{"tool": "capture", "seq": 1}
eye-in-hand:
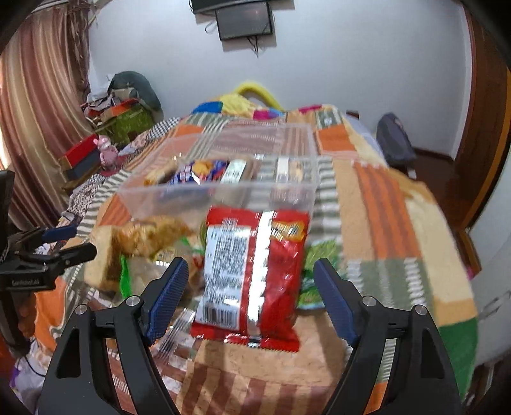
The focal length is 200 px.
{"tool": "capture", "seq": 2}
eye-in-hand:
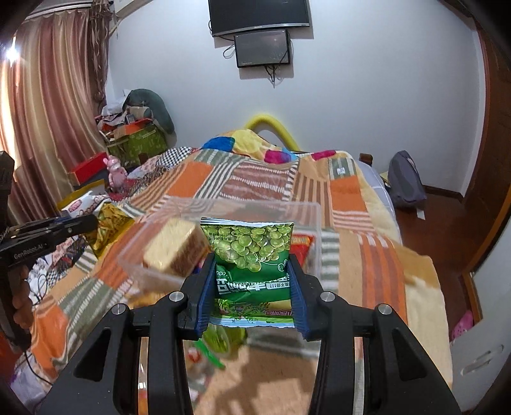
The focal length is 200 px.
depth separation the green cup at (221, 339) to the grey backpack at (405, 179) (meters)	0.94
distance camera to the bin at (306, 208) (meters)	0.27
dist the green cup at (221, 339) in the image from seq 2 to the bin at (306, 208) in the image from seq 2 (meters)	0.20
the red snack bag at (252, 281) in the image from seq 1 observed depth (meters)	0.14
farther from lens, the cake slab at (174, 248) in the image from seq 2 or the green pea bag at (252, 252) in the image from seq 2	cake slab
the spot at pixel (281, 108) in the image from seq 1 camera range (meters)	1.42
